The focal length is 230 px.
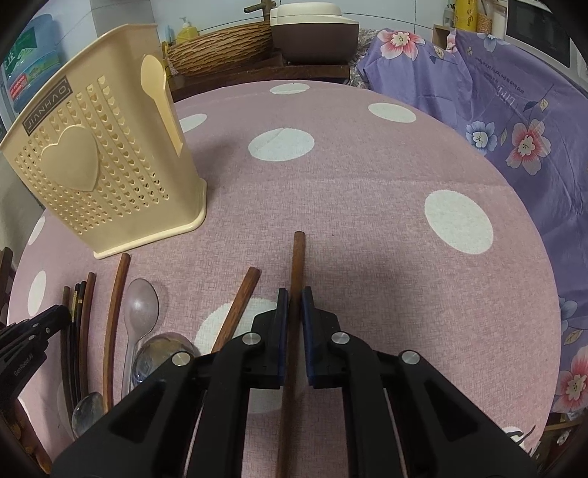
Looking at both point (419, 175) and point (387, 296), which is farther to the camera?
point (419, 175)

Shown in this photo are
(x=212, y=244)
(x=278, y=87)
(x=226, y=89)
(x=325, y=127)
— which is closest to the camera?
(x=212, y=244)

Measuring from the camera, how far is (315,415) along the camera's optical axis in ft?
0.301

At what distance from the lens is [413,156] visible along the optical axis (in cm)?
20.3

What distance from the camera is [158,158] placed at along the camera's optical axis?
0.381ft

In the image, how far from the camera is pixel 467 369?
90 millimetres

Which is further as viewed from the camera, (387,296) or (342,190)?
(342,190)

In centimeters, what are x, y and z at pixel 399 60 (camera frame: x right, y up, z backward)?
(27.3, 45.9, -40.2)

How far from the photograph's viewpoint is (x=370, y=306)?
124mm

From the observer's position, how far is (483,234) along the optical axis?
0.465 feet

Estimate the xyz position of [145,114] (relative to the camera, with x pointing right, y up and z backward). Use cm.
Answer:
(-8.2, 6.9, -9.2)

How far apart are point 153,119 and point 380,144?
0.213 meters

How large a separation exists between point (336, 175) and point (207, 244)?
12.1 cm

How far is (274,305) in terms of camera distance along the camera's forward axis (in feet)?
0.428

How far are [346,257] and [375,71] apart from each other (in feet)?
1.857

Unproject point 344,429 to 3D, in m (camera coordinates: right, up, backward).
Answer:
(0.026, -0.099, -0.085)

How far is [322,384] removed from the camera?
6.4 cm

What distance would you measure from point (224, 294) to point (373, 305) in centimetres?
9.2

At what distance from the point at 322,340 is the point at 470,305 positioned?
0.375ft

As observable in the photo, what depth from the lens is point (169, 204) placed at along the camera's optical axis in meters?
0.147

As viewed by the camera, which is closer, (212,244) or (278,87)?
(212,244)

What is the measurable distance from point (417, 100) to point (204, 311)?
642 mm

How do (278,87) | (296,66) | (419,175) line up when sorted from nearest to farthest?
(419,175), (278,87), (296,66)
